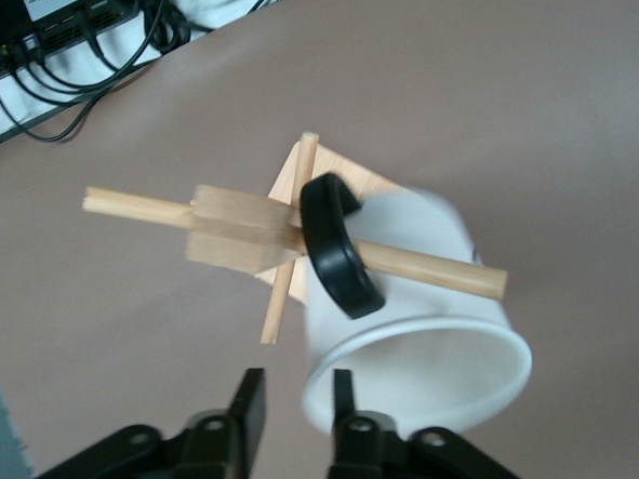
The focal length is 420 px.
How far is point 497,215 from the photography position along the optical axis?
1.469 feet

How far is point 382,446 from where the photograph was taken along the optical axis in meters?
0.109

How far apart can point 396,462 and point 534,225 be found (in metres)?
0.403

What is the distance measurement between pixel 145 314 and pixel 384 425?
435 millimetres

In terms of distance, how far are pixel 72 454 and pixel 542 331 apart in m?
0.574

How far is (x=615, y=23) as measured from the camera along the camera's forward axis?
0.432 metres

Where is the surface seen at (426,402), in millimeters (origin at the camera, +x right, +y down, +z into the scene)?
(54, 83, 210)

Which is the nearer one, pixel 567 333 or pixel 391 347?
pixel 391 347

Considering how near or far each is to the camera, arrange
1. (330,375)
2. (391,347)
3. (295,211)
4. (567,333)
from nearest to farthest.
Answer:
(295,211) < (330,375) < (391,347) < (567,333)

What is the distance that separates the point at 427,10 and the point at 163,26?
29.4cm

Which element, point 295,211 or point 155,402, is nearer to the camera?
point 295,211

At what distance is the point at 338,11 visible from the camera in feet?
1.528

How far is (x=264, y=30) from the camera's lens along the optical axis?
18.72 inches

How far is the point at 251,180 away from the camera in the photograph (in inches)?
18.87

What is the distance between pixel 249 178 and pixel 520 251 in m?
0.309

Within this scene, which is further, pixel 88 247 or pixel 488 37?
pixel 88 247

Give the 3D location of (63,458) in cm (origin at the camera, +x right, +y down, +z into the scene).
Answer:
(-31.8, 27.3, 51.3)

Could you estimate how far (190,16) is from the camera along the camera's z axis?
492 mm

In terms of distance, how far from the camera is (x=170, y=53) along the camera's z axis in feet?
1.603

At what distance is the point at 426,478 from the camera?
10.1cm

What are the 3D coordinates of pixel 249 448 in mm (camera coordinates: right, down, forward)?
(-23, 67, 133)

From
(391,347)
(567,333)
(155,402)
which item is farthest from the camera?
(155,402)

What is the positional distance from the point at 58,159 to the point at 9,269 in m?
0.151
